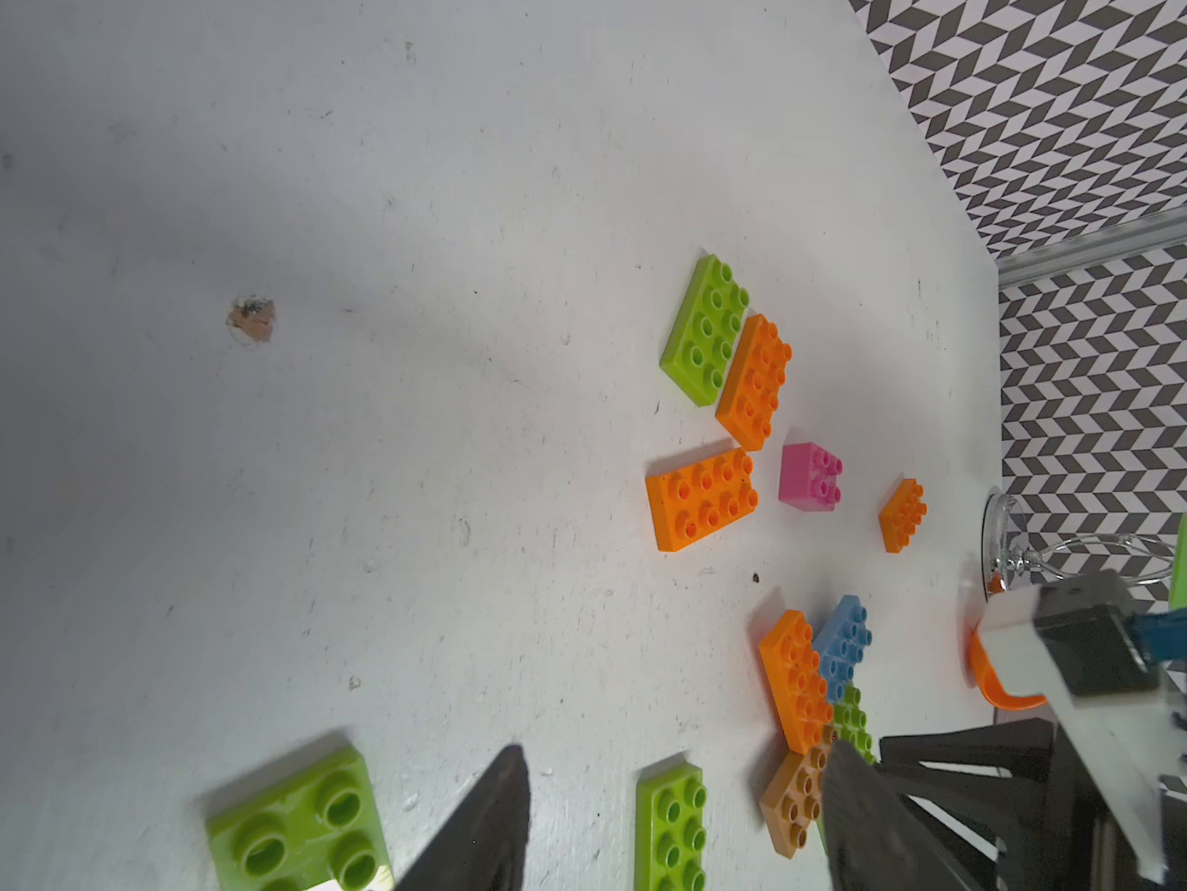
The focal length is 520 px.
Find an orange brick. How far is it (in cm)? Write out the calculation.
Position in the image: (749, 400)
Edges: (737, 441), (775, 324)
Span in pixels = √((775 − 737)² + (441 − 324)²) = 123 px
Actual span ≈ 6.7 cm
Depth = focal length × actual span ÷ span in pixels = 520 × 6.7 ÷ 123 = 28.3 cm
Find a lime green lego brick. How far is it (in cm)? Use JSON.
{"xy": [301, 837], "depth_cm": 12.8}
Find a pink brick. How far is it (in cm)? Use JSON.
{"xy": [811, 469], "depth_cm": 29.9}
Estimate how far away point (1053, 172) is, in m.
0.60
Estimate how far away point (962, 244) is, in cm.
60.7
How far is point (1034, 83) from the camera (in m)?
0.50
